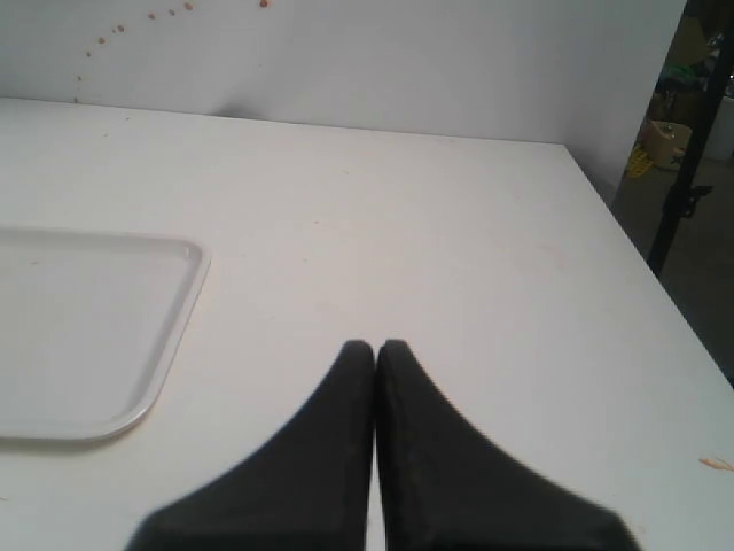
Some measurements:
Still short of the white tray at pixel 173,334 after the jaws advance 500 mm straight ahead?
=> Nope
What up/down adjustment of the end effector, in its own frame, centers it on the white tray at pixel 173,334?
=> Down 110 mm
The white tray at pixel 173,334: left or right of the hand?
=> Left
